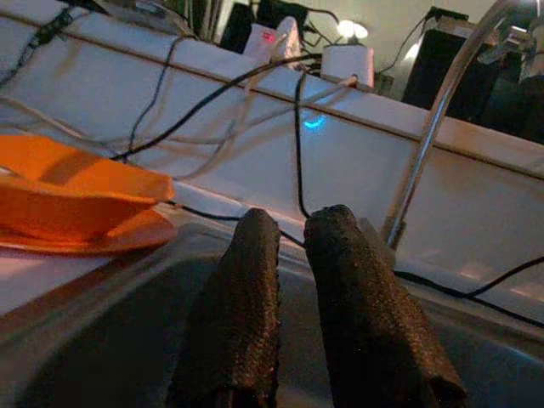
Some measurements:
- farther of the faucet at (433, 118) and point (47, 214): the faucet at (433, 118)
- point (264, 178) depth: 49.4 centimeters
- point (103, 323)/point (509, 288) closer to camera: point (103, 323)
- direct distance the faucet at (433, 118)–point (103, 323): 39.4 centimeters
